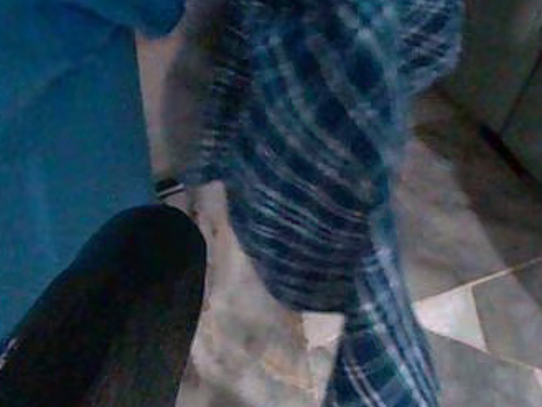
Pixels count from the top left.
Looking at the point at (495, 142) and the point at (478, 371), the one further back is the point at (495, 142).
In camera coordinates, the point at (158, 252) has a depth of 0.09 m.
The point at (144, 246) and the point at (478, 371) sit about 0.86 m from each other.
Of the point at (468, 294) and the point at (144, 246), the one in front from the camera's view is the point at (144, 246).
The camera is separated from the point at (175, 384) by 0.09 m.
